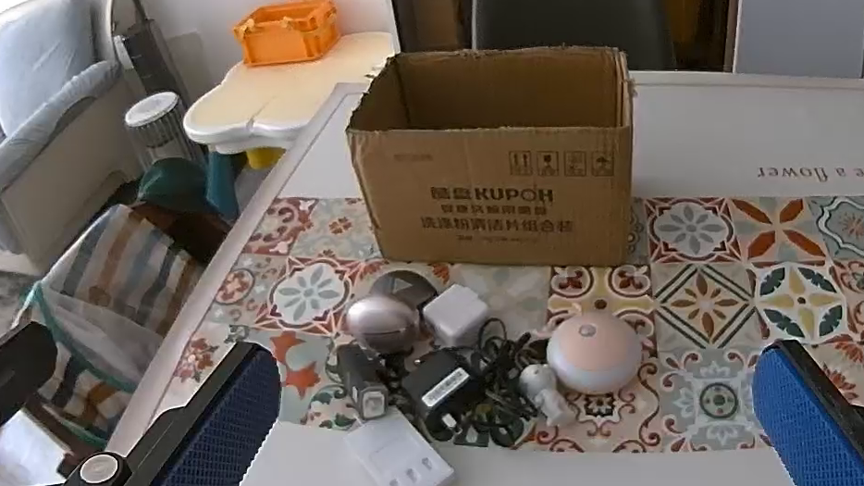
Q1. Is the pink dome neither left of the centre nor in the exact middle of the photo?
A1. Yes.

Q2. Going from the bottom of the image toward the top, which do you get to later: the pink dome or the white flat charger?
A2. The pink dome.

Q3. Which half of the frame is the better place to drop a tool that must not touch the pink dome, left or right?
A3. Left.

